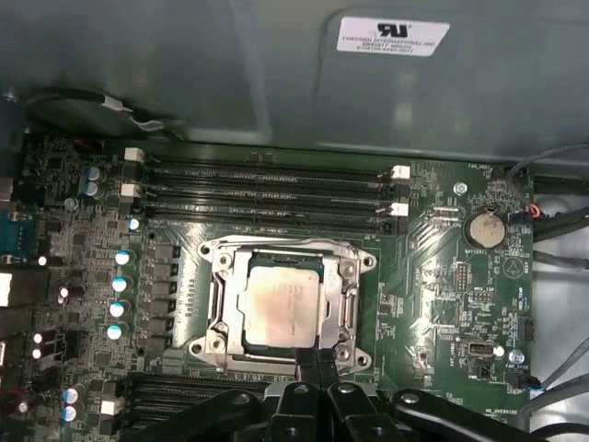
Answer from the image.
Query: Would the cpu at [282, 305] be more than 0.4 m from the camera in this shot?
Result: No.
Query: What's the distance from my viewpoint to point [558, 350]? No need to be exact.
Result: About 0.22 m.
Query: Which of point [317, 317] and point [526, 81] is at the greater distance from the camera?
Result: Point [317, 317].
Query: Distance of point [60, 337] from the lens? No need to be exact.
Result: About 0.20 m.
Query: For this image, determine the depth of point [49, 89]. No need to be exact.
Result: About 0.16 m.
